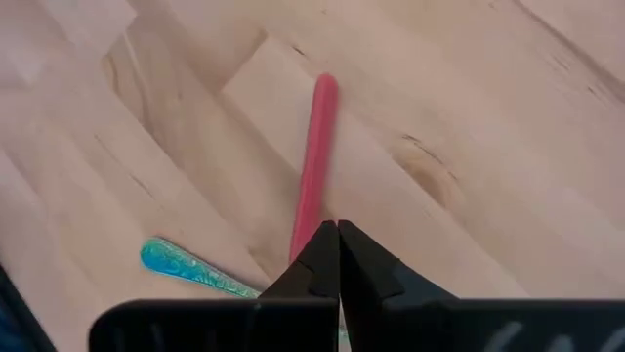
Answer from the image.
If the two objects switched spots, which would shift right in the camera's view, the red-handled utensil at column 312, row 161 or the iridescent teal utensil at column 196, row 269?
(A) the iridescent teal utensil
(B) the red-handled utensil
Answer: A
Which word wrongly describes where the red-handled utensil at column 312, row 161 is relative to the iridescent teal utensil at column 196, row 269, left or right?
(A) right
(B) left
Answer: B
